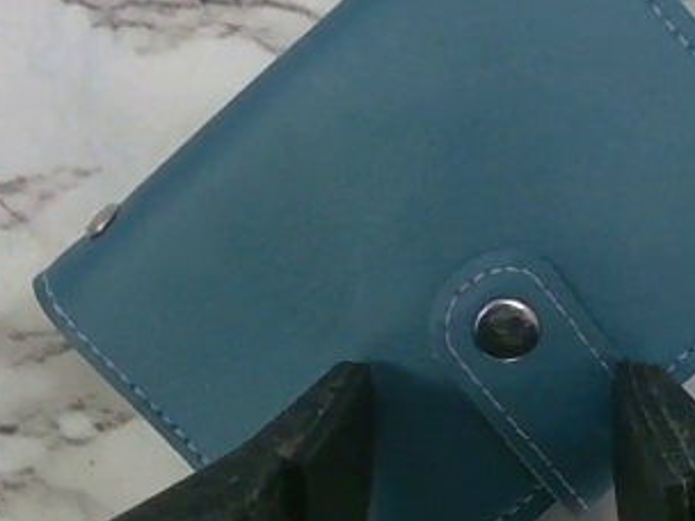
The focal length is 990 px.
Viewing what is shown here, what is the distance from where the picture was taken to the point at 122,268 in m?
0.156

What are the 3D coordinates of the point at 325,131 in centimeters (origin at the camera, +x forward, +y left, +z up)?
(14.6, 0.3, 1.9)

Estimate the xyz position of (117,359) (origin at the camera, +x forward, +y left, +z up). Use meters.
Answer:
(0.158, 0.033, -0.015)

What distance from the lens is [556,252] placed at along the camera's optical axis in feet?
0.457

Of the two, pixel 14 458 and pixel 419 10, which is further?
pixel 14 458

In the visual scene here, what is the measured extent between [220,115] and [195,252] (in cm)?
2.1

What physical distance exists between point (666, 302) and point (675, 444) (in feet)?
0.122

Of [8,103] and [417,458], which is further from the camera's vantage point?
[8,103]

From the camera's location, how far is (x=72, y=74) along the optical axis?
0.181 m

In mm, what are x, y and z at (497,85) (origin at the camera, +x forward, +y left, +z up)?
(140, -21, 25)

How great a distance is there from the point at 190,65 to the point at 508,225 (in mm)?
66

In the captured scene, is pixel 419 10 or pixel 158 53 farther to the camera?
pixel 158 53

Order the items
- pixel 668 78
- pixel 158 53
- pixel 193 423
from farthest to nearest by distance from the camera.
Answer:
pixel 158 53
pixel 193 423
pixel 668 78

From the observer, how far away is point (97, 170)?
179 millimetres

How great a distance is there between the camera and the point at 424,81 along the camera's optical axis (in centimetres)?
14.2

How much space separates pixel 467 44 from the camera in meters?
0.141

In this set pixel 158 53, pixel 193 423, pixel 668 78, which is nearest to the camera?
pixel 668 78

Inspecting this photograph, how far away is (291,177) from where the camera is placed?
0.484 feet

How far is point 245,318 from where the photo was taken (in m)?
0.151

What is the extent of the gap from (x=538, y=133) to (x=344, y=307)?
0.038m

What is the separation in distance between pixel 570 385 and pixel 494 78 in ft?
0.148

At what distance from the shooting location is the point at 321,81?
146 mm
